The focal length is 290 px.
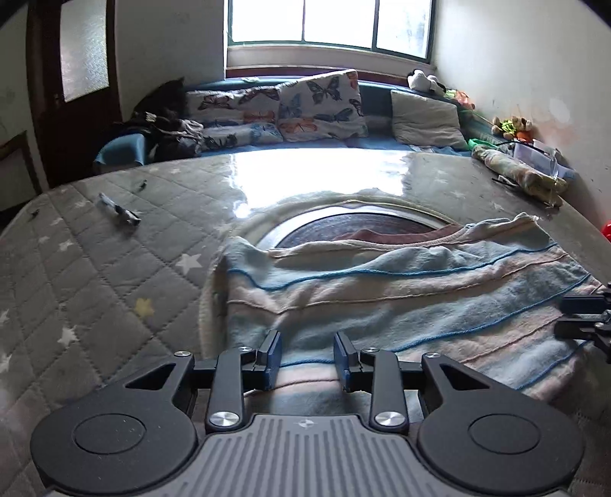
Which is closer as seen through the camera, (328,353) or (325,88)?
(328,353)

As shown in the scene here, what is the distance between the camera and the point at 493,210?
0.364 meters

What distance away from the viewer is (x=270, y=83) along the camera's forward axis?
1.562 metres

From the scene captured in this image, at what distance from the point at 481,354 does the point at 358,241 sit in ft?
0.461

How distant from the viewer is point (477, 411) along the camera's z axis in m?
0.056

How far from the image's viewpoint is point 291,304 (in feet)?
0.589

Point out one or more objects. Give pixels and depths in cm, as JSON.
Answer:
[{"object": "striped sweater", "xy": [401, 291], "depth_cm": 20.9}, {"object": "pen", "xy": [118, 210], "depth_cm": 29.4}, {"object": "quilted mat", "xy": [96, 268], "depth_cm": 23.0}]

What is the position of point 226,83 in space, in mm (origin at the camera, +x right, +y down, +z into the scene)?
(-525, -1202, 1500)

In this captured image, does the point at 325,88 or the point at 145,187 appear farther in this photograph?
the point at 325,88

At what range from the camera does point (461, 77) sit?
6.294 ft

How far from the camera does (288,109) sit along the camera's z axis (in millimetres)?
1579

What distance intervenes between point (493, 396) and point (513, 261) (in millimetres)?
252

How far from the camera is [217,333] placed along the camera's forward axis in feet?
0.624

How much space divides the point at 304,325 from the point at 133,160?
1.257 m

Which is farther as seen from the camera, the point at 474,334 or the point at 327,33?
the point at 327,33

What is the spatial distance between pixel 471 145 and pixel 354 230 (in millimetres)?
1919

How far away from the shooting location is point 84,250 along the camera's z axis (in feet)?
0.816

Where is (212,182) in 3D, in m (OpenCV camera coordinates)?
(-0.131, -0.120, 0.367)
